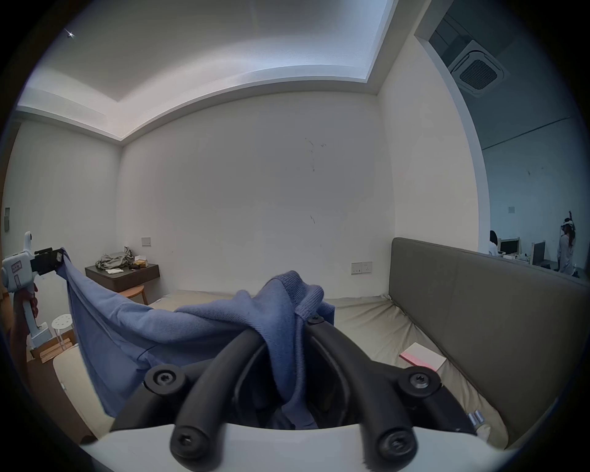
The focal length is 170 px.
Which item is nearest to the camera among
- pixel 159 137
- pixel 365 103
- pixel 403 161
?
pixel 403 161

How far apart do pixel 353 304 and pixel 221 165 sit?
159.3 cm

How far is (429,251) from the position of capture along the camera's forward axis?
0.761 metres

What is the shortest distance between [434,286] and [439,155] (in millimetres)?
699

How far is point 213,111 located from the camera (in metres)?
1.333

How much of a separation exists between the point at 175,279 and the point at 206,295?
0.451 meters

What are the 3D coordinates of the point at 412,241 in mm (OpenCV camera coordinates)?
(756, 34, 961)

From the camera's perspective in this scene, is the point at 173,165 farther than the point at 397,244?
Yes

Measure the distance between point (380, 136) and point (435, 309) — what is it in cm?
138.3

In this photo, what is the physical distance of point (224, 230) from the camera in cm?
140.6

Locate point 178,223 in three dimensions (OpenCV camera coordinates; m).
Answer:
(-1.128, -0.124, 1.441)

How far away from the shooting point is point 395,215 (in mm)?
1266

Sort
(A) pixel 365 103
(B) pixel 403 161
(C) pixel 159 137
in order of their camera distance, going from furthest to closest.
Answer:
(C) pixel 159 137 > (A) pixel 365 103 > (B) pixel 403 161

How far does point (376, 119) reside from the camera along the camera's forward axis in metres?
1.232

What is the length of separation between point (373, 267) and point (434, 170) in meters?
0.876

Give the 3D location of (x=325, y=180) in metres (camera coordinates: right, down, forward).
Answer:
(0.239, -0.438, 1.313)

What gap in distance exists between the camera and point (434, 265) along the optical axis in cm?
71.2

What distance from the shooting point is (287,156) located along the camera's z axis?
1320mm

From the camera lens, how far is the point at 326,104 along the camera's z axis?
1.257 meters

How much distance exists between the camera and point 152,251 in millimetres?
1495

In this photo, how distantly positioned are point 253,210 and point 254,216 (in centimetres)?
4.9

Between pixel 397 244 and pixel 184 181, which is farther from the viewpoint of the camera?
pixel 184 181
